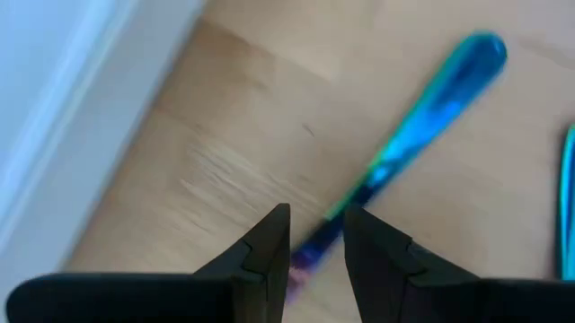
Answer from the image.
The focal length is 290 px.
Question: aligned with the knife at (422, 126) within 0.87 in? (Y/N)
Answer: N

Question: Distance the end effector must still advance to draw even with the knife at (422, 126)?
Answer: 2.3 cm

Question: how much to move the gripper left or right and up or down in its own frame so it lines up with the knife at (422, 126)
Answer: right: 4.5 cm, up: 2.7 cm

